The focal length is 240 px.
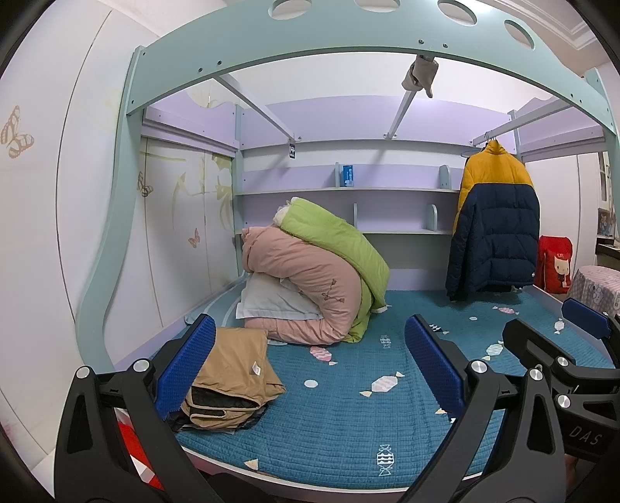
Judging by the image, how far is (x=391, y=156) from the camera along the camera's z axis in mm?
1294

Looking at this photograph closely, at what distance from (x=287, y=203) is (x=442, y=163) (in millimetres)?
989

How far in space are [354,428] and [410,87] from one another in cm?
96.7

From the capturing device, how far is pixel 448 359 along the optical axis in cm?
7.3

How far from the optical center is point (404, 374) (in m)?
0.691

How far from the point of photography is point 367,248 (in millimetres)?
1087

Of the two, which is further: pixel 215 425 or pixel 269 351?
pixel 269 351

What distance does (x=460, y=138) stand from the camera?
44.74 inches

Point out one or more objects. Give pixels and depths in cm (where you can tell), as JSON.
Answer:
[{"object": "blue bed cover", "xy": [340, 418], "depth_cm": 53.2}, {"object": "white pillow", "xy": [267, 302], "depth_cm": 93.9}, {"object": "red bag", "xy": [554, 262]}, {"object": "folded tan garment", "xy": [233, 378], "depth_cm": 49.6}]

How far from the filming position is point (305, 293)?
0.936 m

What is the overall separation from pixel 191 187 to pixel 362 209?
940 mm

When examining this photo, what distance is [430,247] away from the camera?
1.339 m

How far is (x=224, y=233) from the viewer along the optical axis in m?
1.347

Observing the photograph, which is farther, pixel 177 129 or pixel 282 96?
pixel 282 96

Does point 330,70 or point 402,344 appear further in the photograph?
point 330,70

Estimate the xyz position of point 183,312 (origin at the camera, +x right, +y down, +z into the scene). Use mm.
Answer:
(-597, 295, 972)

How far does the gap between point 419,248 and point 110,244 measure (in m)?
1.537

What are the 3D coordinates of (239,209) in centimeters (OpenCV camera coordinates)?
(-46.3, -26.6, 147.7)
